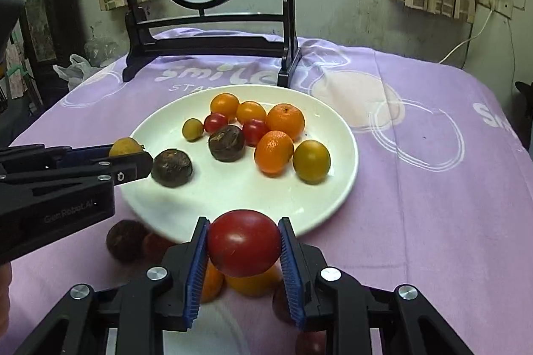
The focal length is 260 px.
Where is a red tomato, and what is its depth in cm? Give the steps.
Pixel: (243, 242)
Edge pixels: (244, 209), (244, 278)
Size in the image = 278 - 209 = 69 px
True size ≈ 2.9 cm
Distance = focal length × true size / size in the image = 260 × 2.9 / 69 = 10.9 cm
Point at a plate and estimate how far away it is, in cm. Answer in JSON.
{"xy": [337, 180], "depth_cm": 24.2}
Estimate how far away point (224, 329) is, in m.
0.167
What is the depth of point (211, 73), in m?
0.469
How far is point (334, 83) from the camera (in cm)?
39.6
